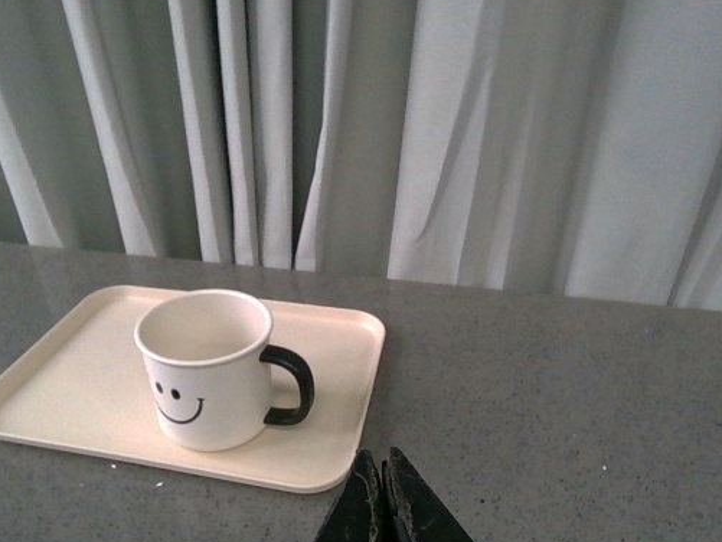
width (the mug): 8.8 centimetres
depth of the plate: 47.4 centimetres
measured depth of the mug: 44.4 centimetres
